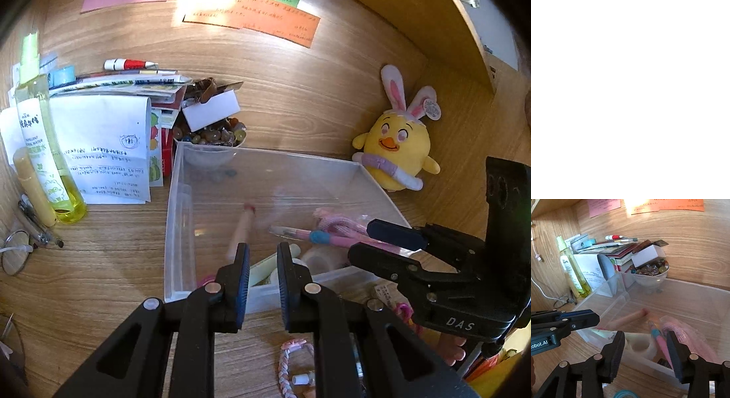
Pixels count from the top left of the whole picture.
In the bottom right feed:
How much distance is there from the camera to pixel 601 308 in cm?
25.0

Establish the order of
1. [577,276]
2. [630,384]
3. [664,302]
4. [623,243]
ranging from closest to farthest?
[630,384], [664,302], [623,243], [577,276]

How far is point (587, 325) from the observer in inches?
5.67

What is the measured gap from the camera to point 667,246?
306 millimetres

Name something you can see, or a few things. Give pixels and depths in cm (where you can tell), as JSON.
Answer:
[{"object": "blurred red-capped tube", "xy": [628, 319], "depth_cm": 23.3}, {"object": "white tape roll", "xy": [639, 346], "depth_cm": 16.9}, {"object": "pink pen", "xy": [660, 341], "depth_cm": 14.4}, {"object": "pink mesh pouch", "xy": [685, 333]}]

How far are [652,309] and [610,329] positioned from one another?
0.10 meters

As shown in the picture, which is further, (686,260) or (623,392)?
(686,260)

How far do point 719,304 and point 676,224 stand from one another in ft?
0.75

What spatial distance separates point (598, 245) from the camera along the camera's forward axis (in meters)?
0.31

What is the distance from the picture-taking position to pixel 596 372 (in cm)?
6.0

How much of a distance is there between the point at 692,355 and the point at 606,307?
218 mm

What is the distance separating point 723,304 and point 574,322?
0.24m

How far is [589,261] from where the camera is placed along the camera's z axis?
0.28 metres

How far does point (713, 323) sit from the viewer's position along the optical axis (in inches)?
7.48

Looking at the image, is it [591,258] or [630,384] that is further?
[591,258]

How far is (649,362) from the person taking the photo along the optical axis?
103 mm

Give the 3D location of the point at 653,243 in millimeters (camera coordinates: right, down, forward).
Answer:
(55, -140, 273)

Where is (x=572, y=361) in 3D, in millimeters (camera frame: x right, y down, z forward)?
(-124, 125, 198)
